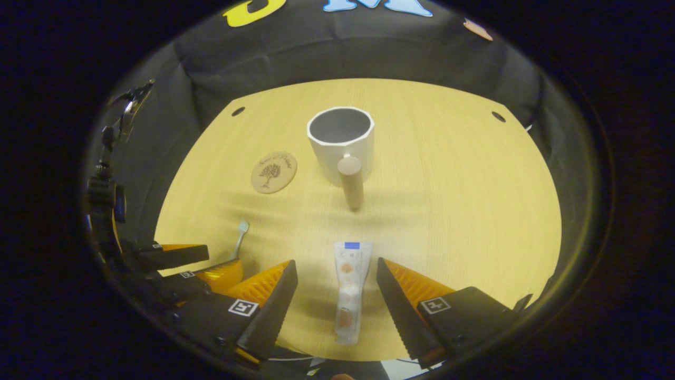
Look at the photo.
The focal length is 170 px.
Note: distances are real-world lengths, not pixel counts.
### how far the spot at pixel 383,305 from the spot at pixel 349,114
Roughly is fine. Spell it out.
Two hundred fifty-seven millimetres.

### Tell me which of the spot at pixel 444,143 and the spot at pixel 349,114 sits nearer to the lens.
The spot at pixel 349,114.

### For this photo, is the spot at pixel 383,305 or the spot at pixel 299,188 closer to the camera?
The spot at pixel 383,305.

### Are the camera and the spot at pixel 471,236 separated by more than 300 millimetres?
No.

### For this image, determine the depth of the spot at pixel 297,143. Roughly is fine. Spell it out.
Two hundred eighty-two millimetres.

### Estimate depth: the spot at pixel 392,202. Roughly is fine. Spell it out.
Two hundred seventeen millimetres.

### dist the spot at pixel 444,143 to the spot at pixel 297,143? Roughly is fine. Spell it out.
Two hundred sixty-three millimetres.

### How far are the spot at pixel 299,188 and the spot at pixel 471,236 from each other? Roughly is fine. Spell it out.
Two hundred fifty-five millimetres.

